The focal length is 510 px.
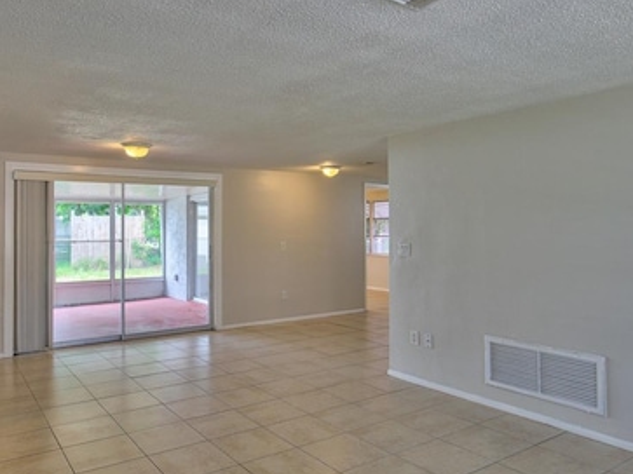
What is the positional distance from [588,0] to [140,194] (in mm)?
7283

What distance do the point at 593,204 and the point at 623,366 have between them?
1059 millimetres

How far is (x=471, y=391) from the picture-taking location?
440 cm

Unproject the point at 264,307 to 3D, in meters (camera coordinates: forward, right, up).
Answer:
(7.58, -0.79, -1.03)

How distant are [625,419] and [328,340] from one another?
357cm

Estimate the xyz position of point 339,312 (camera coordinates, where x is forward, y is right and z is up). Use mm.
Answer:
(8440, 342, -1212)

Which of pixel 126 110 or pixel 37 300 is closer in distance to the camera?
pixel 126 110

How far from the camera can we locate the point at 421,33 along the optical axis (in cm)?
240

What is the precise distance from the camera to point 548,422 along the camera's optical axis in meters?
3.91

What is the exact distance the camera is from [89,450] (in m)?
3.28

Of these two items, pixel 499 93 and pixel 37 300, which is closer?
pixel 499 93

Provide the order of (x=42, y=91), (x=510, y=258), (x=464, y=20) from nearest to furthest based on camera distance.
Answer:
1. (x=464, y=20)
2. (x=42, y=91)
3. (x=510, y=258)

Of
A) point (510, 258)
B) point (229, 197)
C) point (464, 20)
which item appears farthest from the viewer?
point (229, 197)

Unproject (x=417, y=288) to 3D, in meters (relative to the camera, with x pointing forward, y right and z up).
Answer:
(4.82, 0.91, -0.46)

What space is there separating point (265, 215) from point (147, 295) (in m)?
3.40

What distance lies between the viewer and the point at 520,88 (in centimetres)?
340

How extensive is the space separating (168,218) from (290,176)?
8.00ft

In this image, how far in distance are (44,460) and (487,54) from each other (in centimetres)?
349

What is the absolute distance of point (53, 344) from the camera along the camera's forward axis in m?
5.91

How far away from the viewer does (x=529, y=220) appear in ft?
13.0

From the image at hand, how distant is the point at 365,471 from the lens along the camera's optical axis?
10.2 ft

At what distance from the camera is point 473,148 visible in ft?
14.2

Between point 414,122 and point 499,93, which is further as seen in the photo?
point 414,122
